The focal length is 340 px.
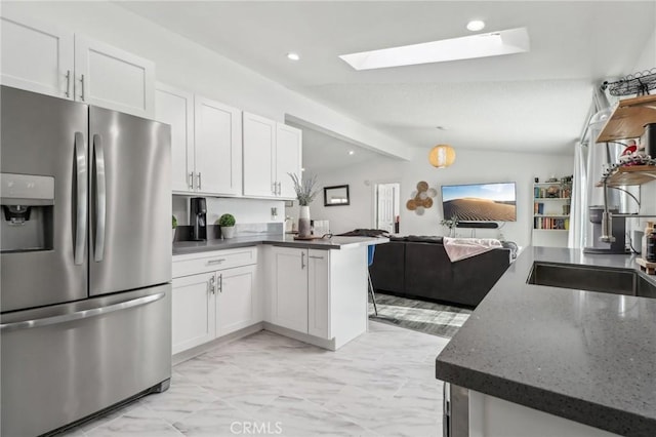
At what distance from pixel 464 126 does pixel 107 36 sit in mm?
4586

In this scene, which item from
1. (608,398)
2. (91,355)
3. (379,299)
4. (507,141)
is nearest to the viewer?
(608,398)

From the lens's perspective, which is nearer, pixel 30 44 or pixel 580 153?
pixel 30 44

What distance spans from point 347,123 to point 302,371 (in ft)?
12.2

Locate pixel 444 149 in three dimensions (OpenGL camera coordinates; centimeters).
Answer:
(167, 99, -481)

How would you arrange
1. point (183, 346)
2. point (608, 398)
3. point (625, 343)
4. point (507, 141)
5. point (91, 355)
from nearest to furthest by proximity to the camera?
1. point (608, 398)
2. point (625, 343)
3. point (91, 355)
4. point (183, 346)
5. point (507, 141)

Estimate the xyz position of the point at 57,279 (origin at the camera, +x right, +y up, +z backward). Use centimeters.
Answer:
(-132, -30, -164)

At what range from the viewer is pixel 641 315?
2.77ft

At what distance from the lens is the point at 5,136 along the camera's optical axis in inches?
59.3

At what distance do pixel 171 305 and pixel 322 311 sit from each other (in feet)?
3.72

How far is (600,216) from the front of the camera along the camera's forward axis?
2.27 meters

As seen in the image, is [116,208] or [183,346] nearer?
[116,208]

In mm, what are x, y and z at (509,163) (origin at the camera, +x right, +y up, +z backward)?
(3696, 1114, -6816)

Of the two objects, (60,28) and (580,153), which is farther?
(580,153)

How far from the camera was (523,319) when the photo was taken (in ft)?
2.64

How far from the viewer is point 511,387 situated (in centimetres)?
50

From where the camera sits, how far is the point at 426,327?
3.34 metres

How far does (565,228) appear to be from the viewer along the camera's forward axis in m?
6.27

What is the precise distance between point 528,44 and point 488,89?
42.0 inches

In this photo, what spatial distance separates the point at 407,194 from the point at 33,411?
23.9ft

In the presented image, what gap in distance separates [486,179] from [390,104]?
378 cm

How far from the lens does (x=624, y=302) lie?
97 centimetres

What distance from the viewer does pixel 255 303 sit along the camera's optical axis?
10.0ft
